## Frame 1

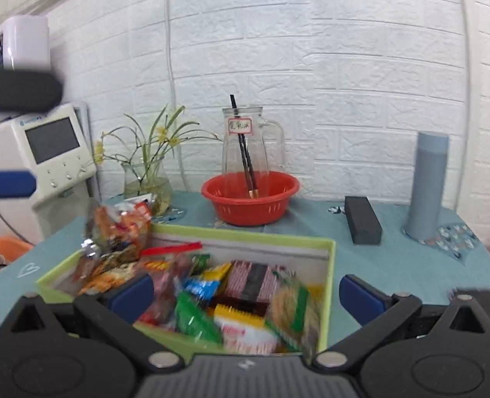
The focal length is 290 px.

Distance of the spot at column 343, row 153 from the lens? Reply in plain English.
Estimated at 22.9 in.
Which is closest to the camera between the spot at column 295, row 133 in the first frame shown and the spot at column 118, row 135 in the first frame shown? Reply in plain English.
The spot at column 295, row 133 in the first frame shown, by the look of it.
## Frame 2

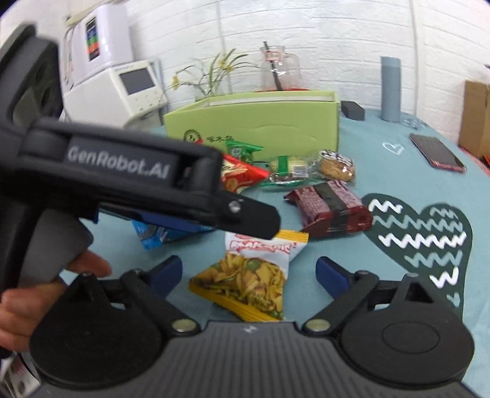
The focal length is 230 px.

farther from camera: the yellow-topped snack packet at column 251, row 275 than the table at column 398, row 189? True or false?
false
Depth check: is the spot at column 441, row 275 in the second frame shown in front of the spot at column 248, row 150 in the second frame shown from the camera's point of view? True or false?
true
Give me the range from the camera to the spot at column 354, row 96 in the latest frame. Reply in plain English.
Somewhere near 25.8 in.
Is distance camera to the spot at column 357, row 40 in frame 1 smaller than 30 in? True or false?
true
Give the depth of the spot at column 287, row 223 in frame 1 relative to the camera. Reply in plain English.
Roughly 20.9 in from the viewpoint.
